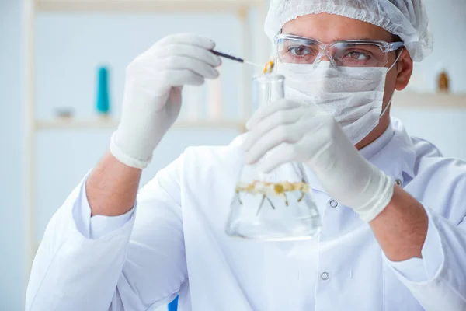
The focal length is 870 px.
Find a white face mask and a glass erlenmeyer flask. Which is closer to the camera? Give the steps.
White face mask: at (340, 93), depth ≈ 109.1 cm
Glass erlenmeyer flask: at (272, 191), depth ≈ 89.2 cm
Compare the depths: 89.2 < 109.1
Answer: glass erlenmeyer flask
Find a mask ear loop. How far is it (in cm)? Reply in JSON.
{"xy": [393, 93], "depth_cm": 119.8}
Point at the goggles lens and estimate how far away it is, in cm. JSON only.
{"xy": [332, 52], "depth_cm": 110.7}
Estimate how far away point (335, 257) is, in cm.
109.4
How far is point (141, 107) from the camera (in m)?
0.968
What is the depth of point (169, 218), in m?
1.139
